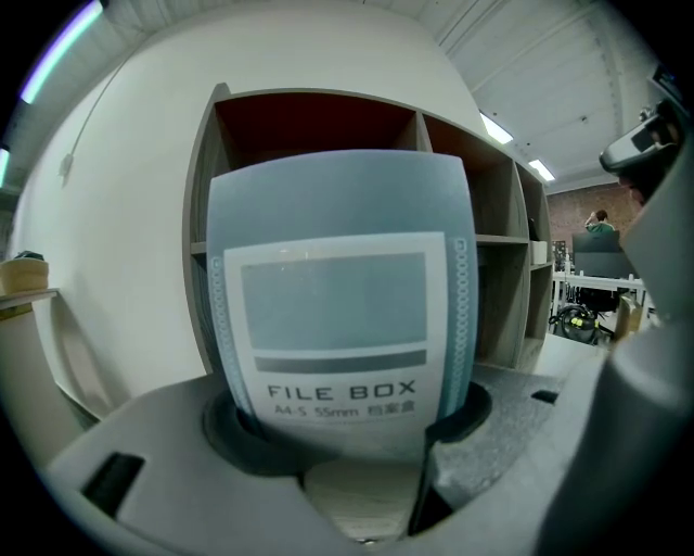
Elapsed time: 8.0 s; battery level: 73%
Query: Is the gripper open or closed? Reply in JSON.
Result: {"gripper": "open"}
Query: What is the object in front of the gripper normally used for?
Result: Storing documents and papers
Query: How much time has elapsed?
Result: 8.0 seconds have elapsed.
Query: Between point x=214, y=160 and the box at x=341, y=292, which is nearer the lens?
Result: The box at x=341, y=292.
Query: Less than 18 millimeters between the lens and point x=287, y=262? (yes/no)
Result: No.
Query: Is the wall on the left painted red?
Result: No, it's white.
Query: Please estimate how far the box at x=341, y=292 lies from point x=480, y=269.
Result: About 499 millimeters.
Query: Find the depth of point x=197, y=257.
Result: About 142 millimeters.
